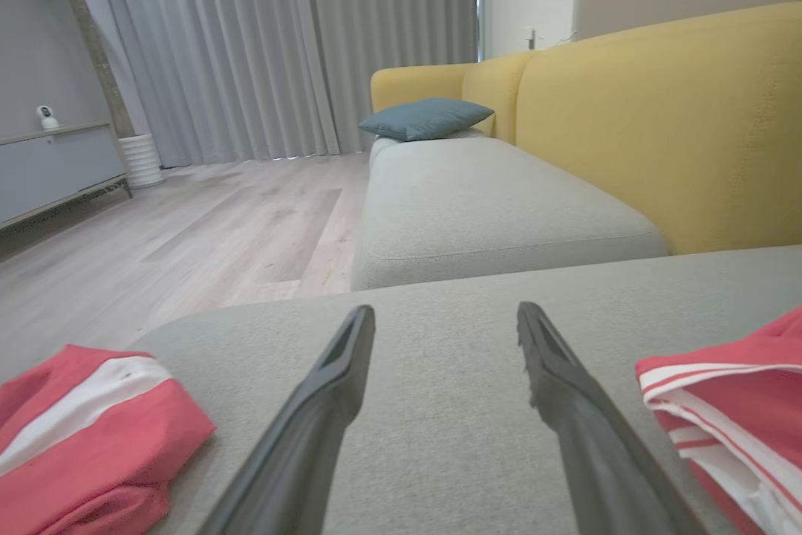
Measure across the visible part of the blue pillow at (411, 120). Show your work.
Physical size ≈ 63.9 cm
Edge pixels: (360, 127), (492, 111)
Size in pixels = √((492 − 360)² + (127 − 111)²) = 133 px
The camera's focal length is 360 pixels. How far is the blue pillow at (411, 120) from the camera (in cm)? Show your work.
Distance from the camera = focal length × physical size / size in pixels = 360 × 63.9 / 133 = 173.0 cm
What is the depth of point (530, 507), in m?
0.19
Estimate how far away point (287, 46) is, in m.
3.02
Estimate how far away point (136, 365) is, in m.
0.25
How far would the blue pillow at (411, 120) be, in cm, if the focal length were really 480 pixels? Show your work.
Distance from the camera = focal length × physical size / size in pixels = 480 × 63.9 / 133 = 230.6 cm
